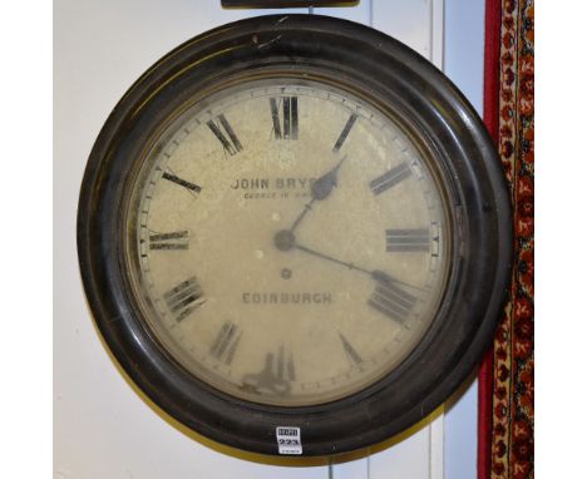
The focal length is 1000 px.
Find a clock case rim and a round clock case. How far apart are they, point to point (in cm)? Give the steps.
Clock case rim: at (473, 230), depth ~ 93.2 cm
Round clock case: at (285, 94), depth ~ 96.7 cm
Offset across the image ~ 21.8 cm
Depth offset = 96.7 - 93.2 = 3.5 cm
Total distance = sqrt(offset across the image**2 + depth offset**2) = sqrt(21.8**2 + 3.5**2) = 22.1 cm
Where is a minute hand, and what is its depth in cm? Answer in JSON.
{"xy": [355, 267], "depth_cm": 96.3}
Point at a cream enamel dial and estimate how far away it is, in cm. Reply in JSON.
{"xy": [286, 241], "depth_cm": 97.3}
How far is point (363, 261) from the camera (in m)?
0.962
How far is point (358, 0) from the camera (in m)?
1.025
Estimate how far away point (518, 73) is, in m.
0.986
